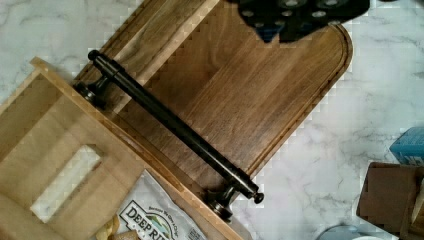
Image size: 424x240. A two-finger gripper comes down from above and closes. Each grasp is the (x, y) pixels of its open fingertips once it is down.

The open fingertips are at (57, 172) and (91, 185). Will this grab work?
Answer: Yes

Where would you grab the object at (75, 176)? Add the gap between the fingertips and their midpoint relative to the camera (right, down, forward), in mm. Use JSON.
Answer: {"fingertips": [[59, 168], [87, 191]], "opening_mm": 53, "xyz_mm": [-211, 93, 455]}

